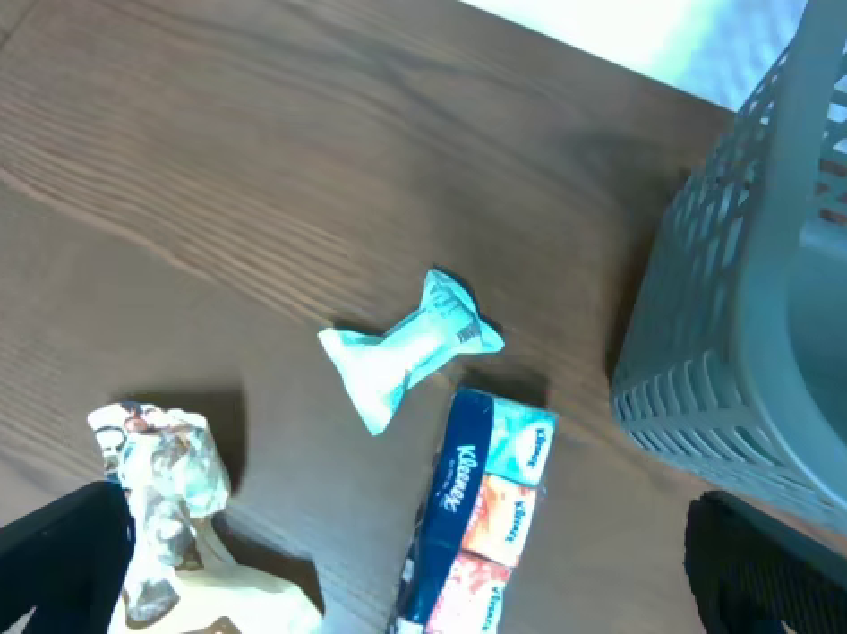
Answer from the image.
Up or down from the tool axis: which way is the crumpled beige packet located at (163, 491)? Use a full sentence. To aim directly at the crumpled beige packet located at (163, 491), the end effector must shift, in its own frame, down.
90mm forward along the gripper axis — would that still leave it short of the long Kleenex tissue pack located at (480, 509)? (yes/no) yes
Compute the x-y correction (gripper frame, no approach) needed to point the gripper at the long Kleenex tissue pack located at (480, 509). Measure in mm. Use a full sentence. To center the long Kleenex tissue pack located at (480, 509) on the tool axis, the gripper moves 49mm to the right and 215mm down.
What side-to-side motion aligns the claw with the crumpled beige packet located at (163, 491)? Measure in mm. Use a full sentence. The horizontal offset in the image from the tool tip to the crumpled beige packet located at (163, 491) is 162mm to the left.
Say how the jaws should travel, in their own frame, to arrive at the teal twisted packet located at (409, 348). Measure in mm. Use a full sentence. The fingertips will meet the teal twisted packet located at (409, 348) after a gripper-frame move of 1mm to the right, 140mm down and 304mm forward.
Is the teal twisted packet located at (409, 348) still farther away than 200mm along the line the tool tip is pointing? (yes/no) yes
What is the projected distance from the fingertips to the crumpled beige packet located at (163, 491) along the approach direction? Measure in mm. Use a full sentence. Depth-wise, along the approach, the crumpled beige packet located at (163, 491) lies in front of the fingers by 223mm.
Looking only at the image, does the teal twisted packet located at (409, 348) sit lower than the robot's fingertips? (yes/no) No.
